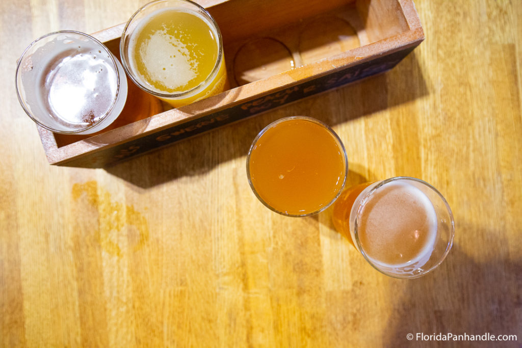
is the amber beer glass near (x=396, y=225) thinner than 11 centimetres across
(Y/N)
Y

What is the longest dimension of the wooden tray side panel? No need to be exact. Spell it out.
Twenty-five centimetres

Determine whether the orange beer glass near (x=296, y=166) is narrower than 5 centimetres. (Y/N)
N

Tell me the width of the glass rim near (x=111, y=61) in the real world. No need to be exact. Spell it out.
Six centimetres

